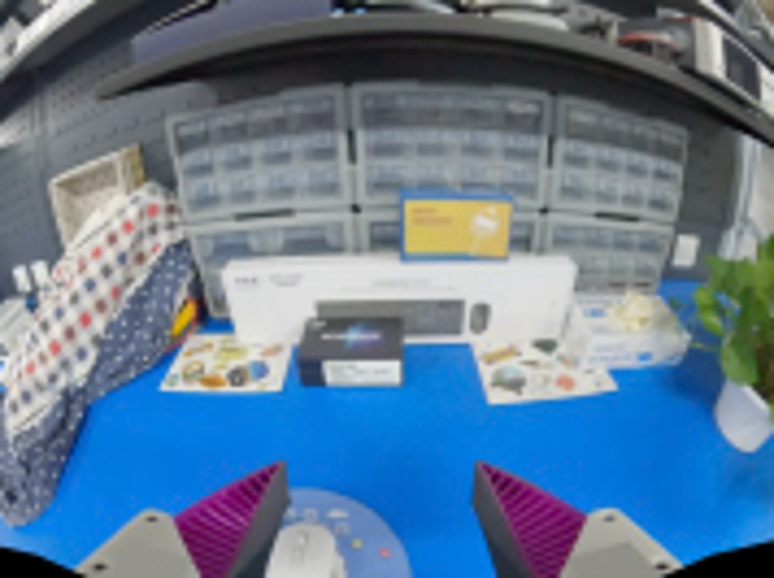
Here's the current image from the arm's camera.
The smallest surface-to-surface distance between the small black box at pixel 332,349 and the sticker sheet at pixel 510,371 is 10.9 centimeters.
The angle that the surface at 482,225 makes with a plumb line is 1°.
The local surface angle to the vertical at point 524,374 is 90°.
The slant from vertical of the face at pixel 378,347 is 85°.
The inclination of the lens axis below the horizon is 30°.
